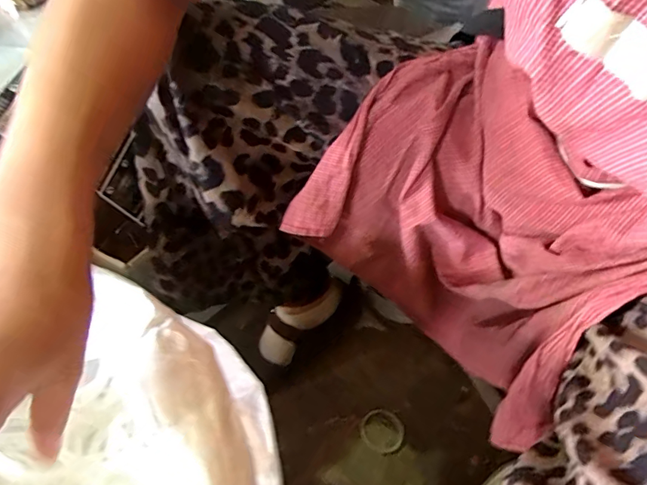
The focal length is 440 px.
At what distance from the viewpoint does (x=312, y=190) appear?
16.75 inches

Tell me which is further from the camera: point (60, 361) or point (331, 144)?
point (331, 144)

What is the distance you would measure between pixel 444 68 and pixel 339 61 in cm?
10.5

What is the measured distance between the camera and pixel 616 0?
19.4 cm

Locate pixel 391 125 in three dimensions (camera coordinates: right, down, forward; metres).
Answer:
(0.063, -0.110, 0.414)

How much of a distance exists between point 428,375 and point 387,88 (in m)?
0.48

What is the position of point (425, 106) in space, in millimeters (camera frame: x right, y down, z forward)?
(92, -124, 399)

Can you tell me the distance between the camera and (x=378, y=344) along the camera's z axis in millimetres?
750

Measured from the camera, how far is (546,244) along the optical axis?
380 millimetres

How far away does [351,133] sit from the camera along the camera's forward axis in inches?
16.11

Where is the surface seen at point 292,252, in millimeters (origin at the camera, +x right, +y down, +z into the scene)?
(-37, 12, 530)

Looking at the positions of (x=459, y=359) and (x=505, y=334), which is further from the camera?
(x=459, y=359)

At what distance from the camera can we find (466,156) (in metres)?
0.42

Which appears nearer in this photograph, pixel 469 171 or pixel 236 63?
pixel 236 63

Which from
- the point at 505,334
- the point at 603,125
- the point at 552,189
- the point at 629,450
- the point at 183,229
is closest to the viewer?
the point at 629,450

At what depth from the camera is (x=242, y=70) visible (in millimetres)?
373

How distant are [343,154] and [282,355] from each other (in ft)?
1.25

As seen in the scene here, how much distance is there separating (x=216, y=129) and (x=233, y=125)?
16 mm

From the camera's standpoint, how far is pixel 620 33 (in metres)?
0.21

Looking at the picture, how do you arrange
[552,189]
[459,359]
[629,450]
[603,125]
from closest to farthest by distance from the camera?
[629,450]
[603,125]
[552,189]
[459,359]

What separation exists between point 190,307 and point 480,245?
1.180 ft

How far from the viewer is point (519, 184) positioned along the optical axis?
37.8 cm

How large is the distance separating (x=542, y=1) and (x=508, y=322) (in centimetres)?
32.4
